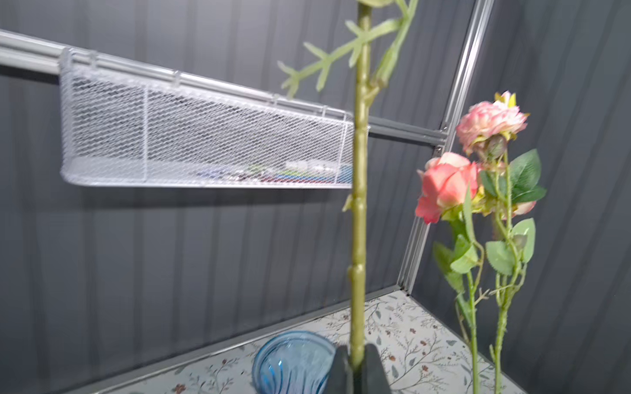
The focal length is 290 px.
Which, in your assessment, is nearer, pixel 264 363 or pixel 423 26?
pixel 264 363

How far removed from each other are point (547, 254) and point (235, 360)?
0.693m

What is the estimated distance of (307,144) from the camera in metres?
0.506

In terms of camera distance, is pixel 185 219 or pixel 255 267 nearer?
pixel 185 219

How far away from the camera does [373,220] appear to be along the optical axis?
2.544 feet

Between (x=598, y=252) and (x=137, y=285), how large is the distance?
0.861 meters

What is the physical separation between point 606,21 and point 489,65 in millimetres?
232

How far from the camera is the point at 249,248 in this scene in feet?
1.994

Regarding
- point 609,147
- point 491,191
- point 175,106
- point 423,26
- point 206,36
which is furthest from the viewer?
point 423,26

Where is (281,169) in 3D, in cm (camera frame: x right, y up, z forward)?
(-5.2, 4.2, 49.3)

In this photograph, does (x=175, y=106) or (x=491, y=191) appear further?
(x=175, y=106)

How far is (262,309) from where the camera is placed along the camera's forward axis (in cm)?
68.2

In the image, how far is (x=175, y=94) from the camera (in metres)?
0.412

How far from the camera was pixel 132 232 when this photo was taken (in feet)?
1.621

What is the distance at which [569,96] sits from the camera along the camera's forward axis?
0.549 m

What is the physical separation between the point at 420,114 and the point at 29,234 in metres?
0.748

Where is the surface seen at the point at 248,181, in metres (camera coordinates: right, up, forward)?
(-0.089, 0.020, 0.422)

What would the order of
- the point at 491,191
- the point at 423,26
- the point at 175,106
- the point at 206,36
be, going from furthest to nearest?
the point at 423,26 > the point at 206,36 > the point at 175,106 > the point at 491,191

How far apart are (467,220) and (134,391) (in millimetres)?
566

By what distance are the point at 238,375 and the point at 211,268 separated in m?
0.189

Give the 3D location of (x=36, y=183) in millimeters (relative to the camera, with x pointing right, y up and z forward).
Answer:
(-346, 16, 418)

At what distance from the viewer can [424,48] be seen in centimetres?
66.0

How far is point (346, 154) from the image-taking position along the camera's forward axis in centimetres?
53.0
